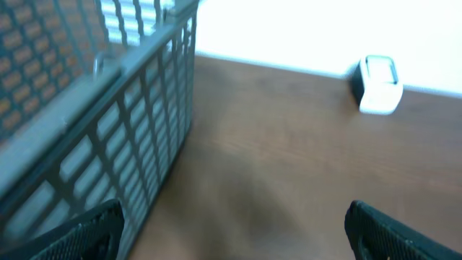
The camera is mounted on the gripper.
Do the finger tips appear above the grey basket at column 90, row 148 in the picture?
No.

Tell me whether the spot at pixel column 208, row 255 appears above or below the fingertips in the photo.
The spot at pixel column 208, row 255 appears below the fingertips in the photo.

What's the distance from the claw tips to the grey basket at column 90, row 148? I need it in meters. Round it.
The fingertips are 0.11 m from the grey basket at column 90, row 148.

